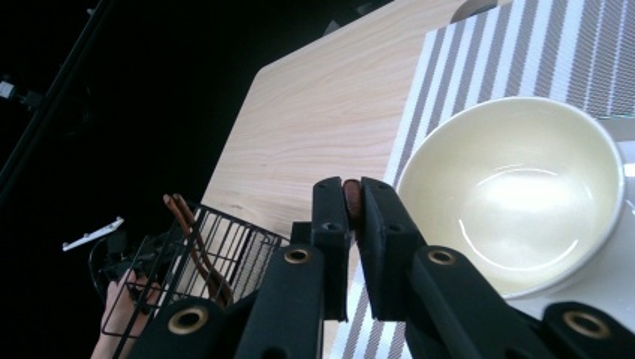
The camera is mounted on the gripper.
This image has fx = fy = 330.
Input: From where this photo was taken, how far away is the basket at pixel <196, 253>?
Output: About 13.4 inches
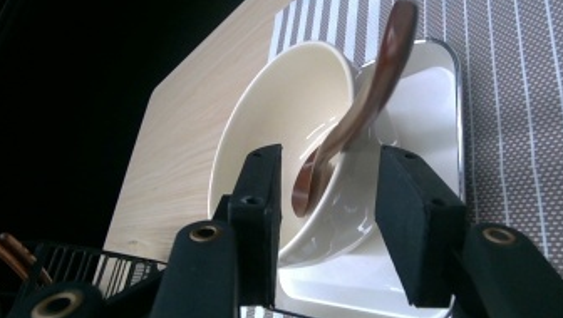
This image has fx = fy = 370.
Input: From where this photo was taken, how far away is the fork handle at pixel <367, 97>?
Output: About 4.6 inches
